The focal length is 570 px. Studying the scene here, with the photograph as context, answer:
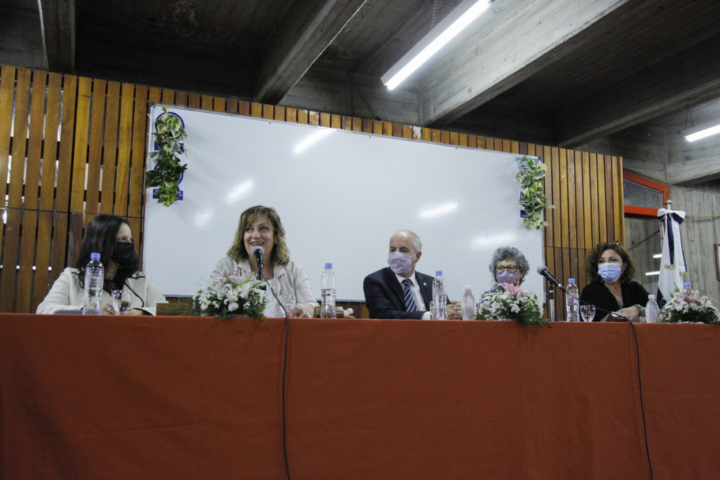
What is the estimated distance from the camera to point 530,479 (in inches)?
86.9

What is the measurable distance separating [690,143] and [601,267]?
563 centimetres

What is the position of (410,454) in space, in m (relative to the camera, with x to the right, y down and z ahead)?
(0.18, 0.76, 2.02)

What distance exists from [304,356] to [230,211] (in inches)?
129

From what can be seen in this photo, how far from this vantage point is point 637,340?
8.57 feet

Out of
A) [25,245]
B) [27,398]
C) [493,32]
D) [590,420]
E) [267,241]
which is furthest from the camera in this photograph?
[493,32]

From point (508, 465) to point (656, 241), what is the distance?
348 inches

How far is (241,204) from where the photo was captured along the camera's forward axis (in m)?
5.05

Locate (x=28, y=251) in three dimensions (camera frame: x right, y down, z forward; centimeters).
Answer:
(-250, 9, 429)

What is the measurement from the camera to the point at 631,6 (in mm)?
4367

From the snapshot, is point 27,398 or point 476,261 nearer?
point 27,398

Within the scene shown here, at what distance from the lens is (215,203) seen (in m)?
4.96

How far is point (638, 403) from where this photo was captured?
255 cm

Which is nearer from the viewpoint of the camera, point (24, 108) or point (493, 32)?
point (24, 108)

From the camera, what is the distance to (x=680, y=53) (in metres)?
6.07

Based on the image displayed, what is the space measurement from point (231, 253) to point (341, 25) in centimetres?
226

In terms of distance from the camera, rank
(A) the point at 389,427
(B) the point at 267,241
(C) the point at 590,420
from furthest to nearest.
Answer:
(B) the point at 267,241 → (C) the point at 590,420 → (A) the point at 389,427

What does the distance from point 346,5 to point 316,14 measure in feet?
1.23

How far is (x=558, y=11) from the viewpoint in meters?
4.95

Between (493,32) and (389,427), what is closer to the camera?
(389,427)

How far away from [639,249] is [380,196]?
240 inches

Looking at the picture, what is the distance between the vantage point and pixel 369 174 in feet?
18.5

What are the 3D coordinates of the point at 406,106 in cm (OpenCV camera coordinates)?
(57, -161, 686)
